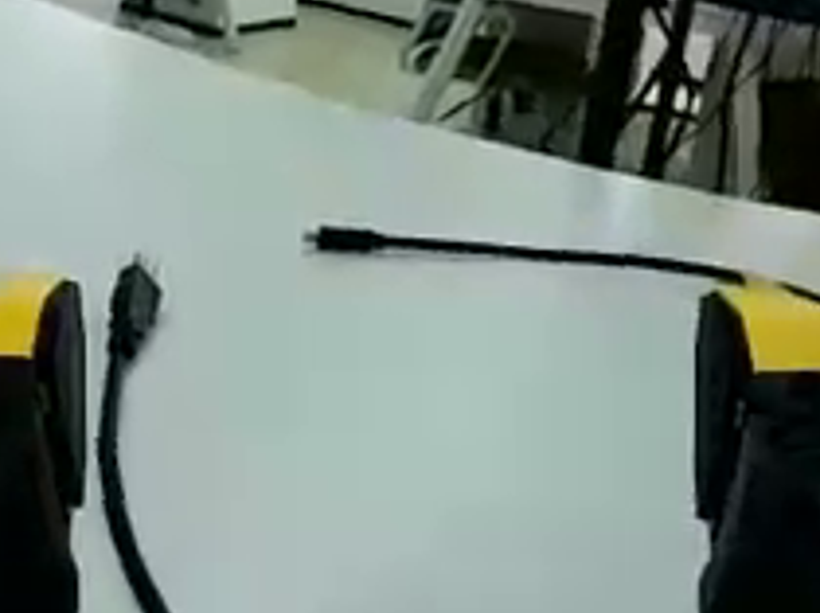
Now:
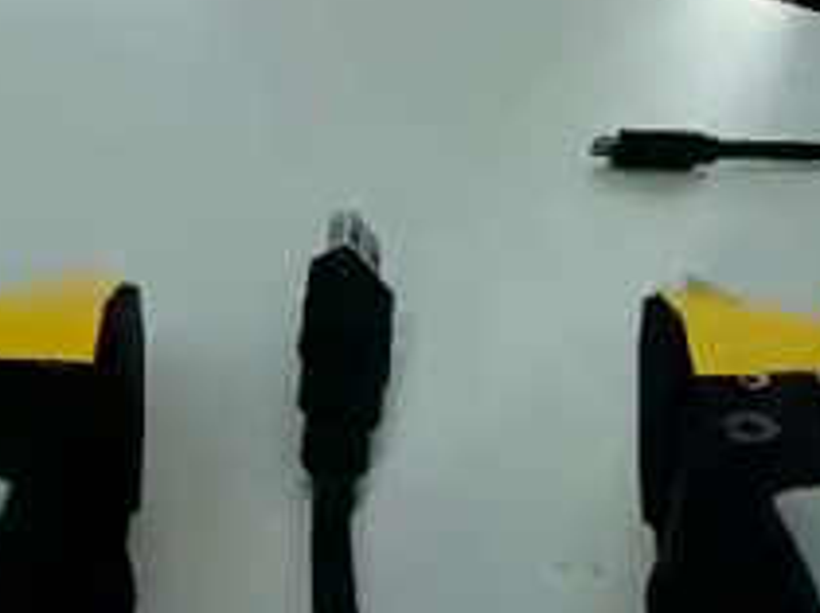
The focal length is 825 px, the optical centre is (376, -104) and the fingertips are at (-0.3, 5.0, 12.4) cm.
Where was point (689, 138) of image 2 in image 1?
[364, 234]
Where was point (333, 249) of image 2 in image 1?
[128, 267]
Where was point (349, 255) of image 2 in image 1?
[139, 271]
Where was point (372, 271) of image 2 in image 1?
[154, 282]
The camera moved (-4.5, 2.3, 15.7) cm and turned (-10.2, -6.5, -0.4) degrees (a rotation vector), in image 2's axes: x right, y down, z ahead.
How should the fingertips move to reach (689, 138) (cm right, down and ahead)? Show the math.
In image 1: (364, 234)
Lens distortion: too large to triangulate
Depth by eye ≈ 20.2 cm
Right of the camera ≈ 8.3 cm
Down from the camera ≈ 6.5 cm
From the fingertips = (right, down, depth) - fingertips = (8.3, 6.5, 20.2) - (-0.3, 5.0, 12.4) = (8.6, 1.5, 7.8) cm
Would closing now pinch that exact spot? no
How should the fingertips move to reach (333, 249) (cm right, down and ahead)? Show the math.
In image 1: (128, 267)
Lens distortion: too large to triangulate
Depth by eye ≈ 13.1 cm
Right of the camera ≈ -0.7 cm
Down from the camera ≈ 6.0 cm
From the fingertips = (right, down, depth) - fingertips = (-0.7, 6.0, 13.1) - (-0.3, 5.0, 12.4) = (-0.4, 1.0, 0.7) cm
Would closing now pinch that exact spot? maybe
